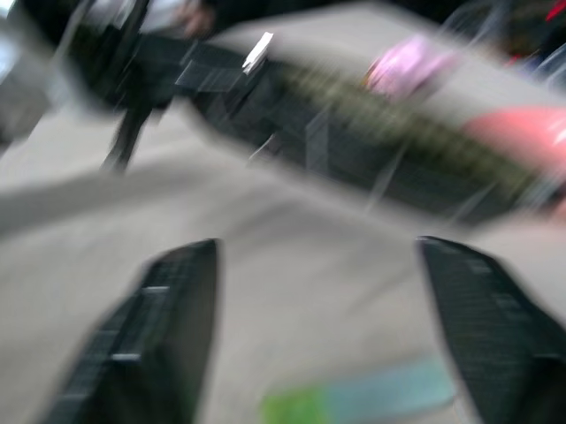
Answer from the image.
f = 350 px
So how far away from us is point (202, 373) in this picture?
[A] 153 mm
[B] 76 mm
Answer: B
Work out how far point (163, 315) is from the camera's viewpoint.
[A] 34 mm
[B] 62 mm
Answer: B
Can you tell how far point (525, 304) is from the camera?
[A] 285 mm
[B] 598 mm
[C] 65 mm
[D] 136 mm
Answer: C
How far from the camera would you say point (453, 355) is?
[A] 81 mm
[B] 41 mm
Answer: A
What's the distance to point (513, 291) from the camera position?
[A] 47 mm
[B] 96 mm
[C] 67 mm
Answer: C
